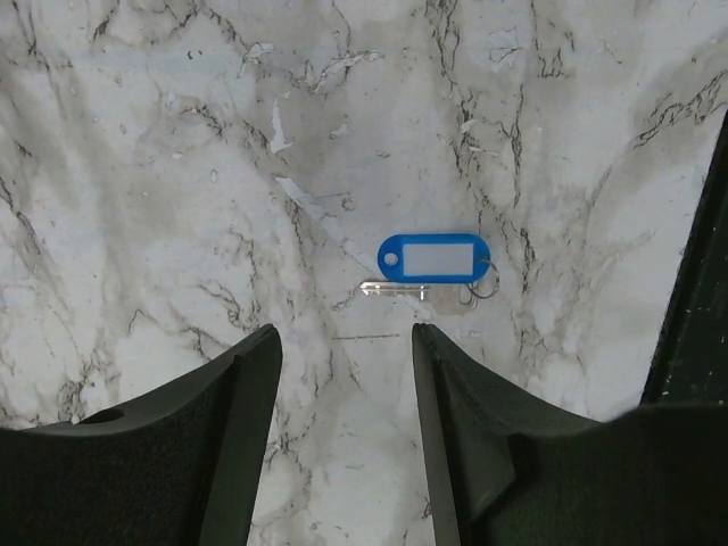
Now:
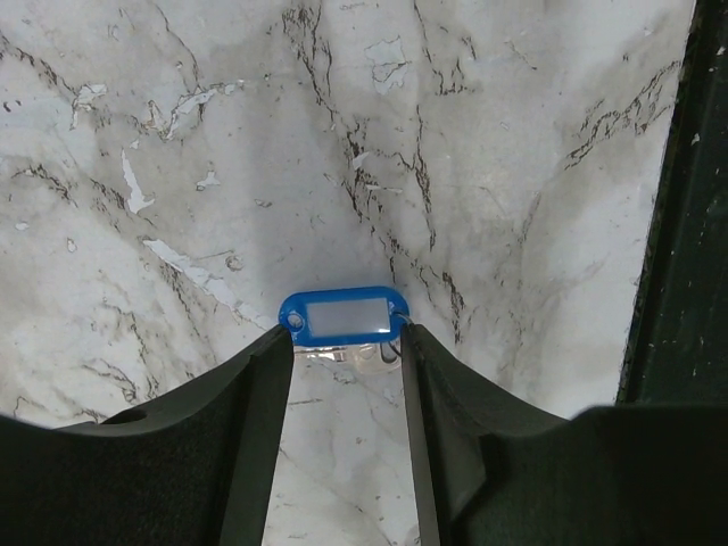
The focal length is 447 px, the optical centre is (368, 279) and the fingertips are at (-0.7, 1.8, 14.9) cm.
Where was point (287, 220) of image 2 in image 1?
[399, 170]
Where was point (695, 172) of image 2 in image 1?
out of view
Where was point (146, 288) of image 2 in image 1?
[269, 219]
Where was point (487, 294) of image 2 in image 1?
[555, 250]
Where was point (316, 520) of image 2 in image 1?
[374, 452]
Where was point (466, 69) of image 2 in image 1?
[565, 59]
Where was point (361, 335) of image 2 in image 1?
[446, 276]
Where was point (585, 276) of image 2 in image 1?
[639, 242]
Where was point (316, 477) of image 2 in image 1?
[382, 409]
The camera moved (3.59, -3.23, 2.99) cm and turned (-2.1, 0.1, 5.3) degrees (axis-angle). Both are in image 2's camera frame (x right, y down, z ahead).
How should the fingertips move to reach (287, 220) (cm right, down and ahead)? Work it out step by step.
Match in image 1: (399, 170)
Lens distortion: small
With the camera's turn undone = (399, 170) rotated by (2.1, -0.1, -5.3) degrees = (387, 150)
Shift in x = 387 − 287 = 100 px
Pixels from centre = 387 − 368 = 19 px
Depth = (focal length × move right − pixels from centre × move ahead) / shift = (447 × 3.59 − 19 × 2.99) / 100 = (1604.73 − 56.81) / 100 = 1547.92 / 100 = 15.5 cm
Right of the camera = (x − centre x) × depth / focal length = (287 − 368) × 15.5 / 447 = -2.8 cm
Down from the camera = (y − centre y) × depth / focal length = (220 − 279) × 15.5 / 447 = -2.0 cm
Offset = (right, down, depth) − fingertips = (-2.8, -2.0, 15.5) − (-0.7, 1.8, 14.9) = (-2.1, -3.8, 0.6) cm
Between the fingers? no
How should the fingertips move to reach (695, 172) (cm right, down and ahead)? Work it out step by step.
Match in image 1: out of view, so can't triangulate
Estimated depth ≈ 14.3 cm
Right of the camera ≈ 10.6 cm
Down from the camera ≈ -3.5 cm
Offset = (right, down, depth) − fingertips = (10.6, -3.5, 14.3) − (-0.7, 1.8, 14.9) = (11.3, -5.3, -0.6) cm
Between the fingers? no
